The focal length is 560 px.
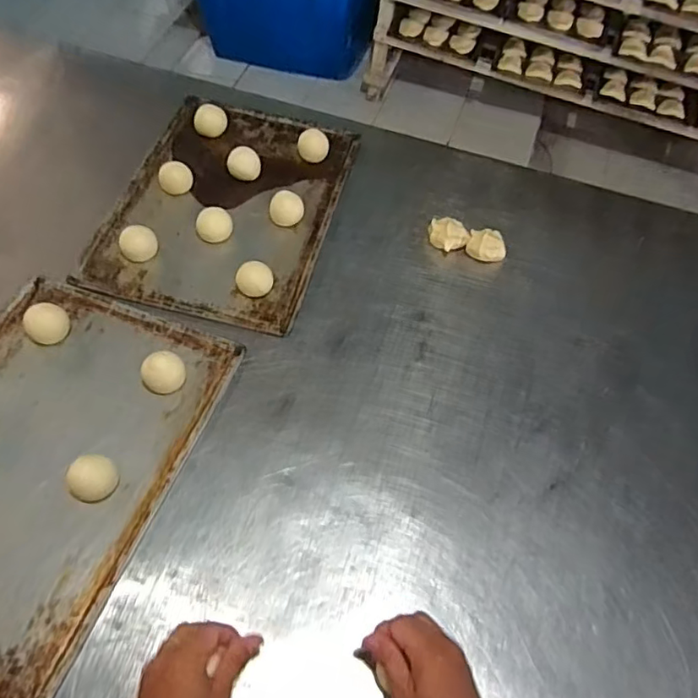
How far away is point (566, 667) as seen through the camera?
0.572m

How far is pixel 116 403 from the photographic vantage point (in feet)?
2.312

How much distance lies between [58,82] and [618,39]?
1.705 meters

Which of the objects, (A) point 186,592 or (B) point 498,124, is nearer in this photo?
(A) point 186,592

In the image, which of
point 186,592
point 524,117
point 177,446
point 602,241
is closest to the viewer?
point 186,592

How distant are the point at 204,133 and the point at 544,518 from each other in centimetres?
81.6

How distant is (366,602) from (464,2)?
77.55 inches

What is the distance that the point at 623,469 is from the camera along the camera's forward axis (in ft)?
2.303

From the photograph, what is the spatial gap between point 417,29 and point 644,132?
100.7cm

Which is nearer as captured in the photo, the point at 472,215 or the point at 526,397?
the point at 526,397

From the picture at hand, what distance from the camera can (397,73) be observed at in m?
2.318

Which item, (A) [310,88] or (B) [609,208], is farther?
(A) [310,88]

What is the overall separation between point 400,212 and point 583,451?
0.473 metres

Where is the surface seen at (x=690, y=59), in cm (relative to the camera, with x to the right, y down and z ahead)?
(110.9, -93.9, 182.7)

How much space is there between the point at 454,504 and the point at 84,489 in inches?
16.51

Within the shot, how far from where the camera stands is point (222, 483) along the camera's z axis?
0.661 metres

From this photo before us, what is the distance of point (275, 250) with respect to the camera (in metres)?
0.864

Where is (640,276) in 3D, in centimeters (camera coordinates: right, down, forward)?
(46.1, -11.4, 89.0)

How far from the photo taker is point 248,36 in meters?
2.273

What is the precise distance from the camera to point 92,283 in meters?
0.809

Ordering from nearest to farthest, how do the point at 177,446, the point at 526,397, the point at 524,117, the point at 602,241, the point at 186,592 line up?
1. the point at 186,592
2. the point at 177,446
3. the point at 526,397
4. the point at 602,241
5. the point at 524,117

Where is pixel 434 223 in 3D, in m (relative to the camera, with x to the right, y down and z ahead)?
(0.133, -0.195, 0.873)

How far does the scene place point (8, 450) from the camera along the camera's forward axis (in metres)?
0.670
